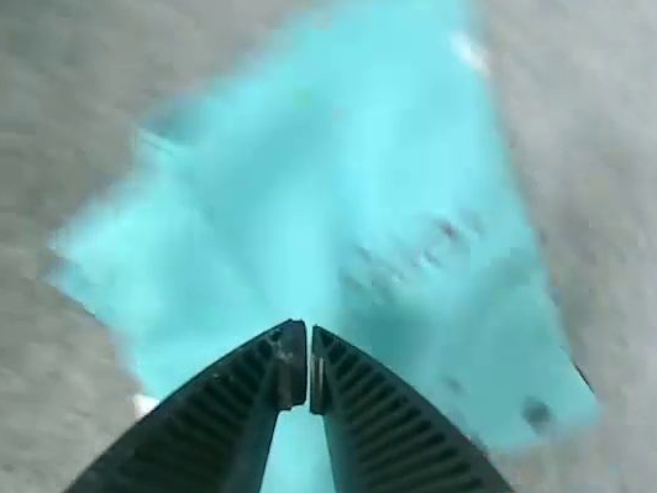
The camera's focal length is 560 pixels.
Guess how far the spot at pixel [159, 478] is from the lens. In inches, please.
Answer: approximately 3.3 in
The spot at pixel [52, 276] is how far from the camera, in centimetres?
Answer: approximately 18.1 cm
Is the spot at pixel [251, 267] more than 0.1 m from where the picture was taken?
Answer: yes
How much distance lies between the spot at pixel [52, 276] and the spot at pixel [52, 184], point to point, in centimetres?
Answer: approximately 2.9 cm
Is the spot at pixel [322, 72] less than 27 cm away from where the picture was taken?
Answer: yes
